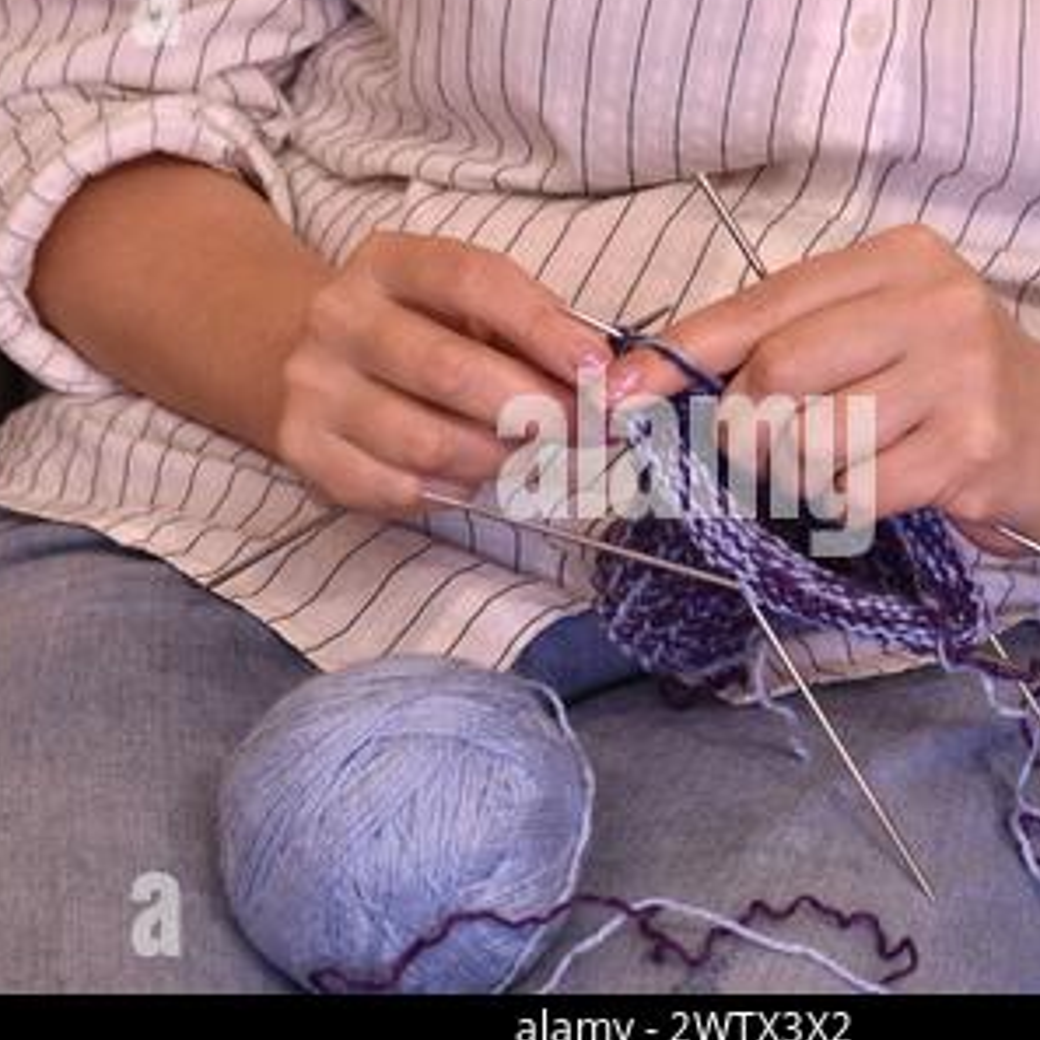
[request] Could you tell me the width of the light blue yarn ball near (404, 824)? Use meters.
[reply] 0.090
